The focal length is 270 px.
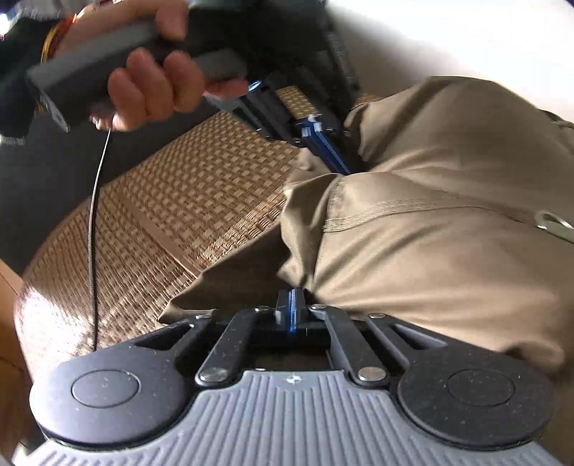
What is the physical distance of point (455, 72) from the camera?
33.2 centimetres

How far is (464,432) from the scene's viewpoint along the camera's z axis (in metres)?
0.038

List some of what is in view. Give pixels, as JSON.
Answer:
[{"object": "metal ring", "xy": [553, 222]}, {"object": "thin cable", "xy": [91, 233]}]

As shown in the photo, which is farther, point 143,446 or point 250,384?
point 250,384

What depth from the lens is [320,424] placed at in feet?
0.152

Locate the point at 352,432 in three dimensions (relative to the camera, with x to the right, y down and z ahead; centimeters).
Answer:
(1.2, 3.8, 4.4)

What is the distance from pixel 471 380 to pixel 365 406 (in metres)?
0.029

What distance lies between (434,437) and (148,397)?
6.5cm

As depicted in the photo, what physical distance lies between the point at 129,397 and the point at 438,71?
1.840 feet

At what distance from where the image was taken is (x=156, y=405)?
4.8cm

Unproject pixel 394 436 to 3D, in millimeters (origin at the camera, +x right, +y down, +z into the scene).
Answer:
(21, 38, 42)

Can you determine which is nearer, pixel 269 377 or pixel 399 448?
pixel 399 448

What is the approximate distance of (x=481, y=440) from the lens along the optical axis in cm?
3.1

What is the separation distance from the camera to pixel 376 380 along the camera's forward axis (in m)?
0.056

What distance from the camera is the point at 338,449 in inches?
1.60

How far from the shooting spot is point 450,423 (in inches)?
1.60
